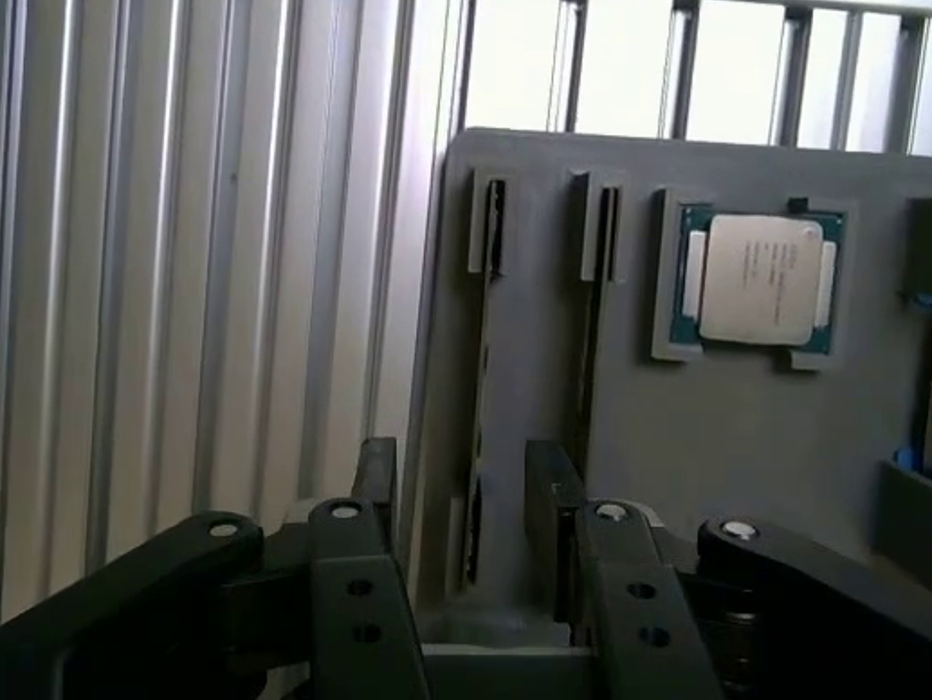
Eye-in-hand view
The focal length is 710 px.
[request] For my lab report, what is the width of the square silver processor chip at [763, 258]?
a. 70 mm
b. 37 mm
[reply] b
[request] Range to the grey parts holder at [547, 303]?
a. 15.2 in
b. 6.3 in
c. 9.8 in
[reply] c
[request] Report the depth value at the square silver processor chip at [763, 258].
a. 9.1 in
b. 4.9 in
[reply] a
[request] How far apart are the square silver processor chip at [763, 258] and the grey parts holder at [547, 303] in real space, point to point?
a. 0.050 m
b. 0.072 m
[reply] b
